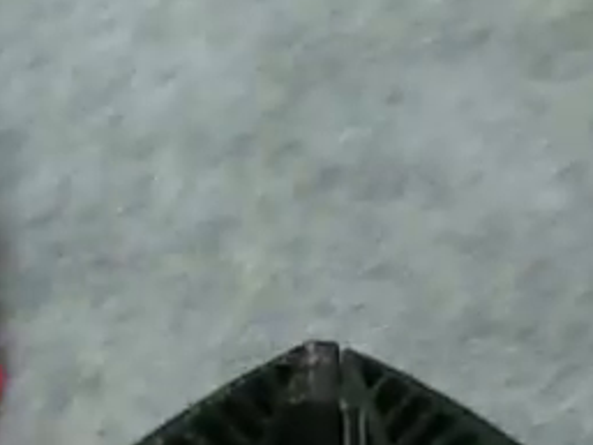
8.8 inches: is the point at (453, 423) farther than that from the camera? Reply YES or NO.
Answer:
NO
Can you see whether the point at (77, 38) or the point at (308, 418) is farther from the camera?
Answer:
The point at (77, 38)
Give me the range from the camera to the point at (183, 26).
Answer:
9.7 inches
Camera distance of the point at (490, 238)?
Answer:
9.9 inches
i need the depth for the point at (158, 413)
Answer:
10.3 inches
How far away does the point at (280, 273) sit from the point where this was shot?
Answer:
10.1 inches
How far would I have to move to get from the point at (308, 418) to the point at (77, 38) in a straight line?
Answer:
6.1 inches
